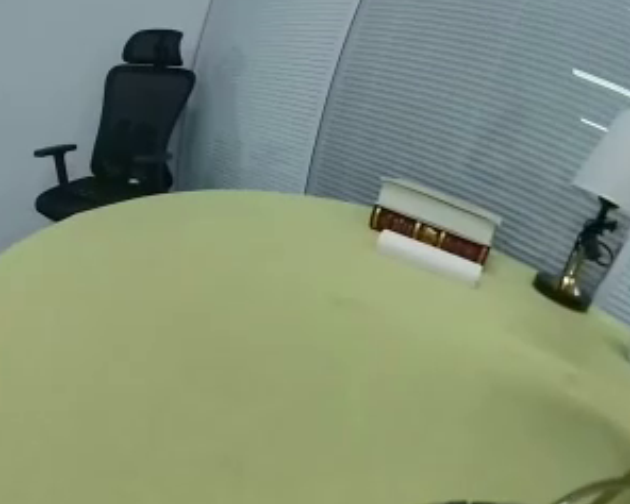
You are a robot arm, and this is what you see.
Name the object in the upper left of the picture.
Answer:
A black office chair
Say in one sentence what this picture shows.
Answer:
The picture shows a yellow-green tabletop with a few items and a lamp near its far edge, with a black office chair and blinds behind it.
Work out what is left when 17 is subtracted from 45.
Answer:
Subtracting 17 from 45 leaves 28.
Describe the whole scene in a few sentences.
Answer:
A large yellow-green surface with a curved far edge fills most of the view. Near its far edge are a brown and gold book-like object, a white cylinder and a lamp with a white shade. Behind it are a black office chair and walls covered with pale horizontal blinds.
What's the depth of the spot at pixel (x=509, y=345) in this frame (cm)? Roughly is fine.
Answer:
29 cm.
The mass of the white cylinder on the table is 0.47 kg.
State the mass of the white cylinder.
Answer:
The white cylinder has a mass of 0.47 kg.
Please report the distance between the lens and the small lamp seen at (x=614, y=192). (Unit: cm) Roughly is fine.
Answer:
38 cm.
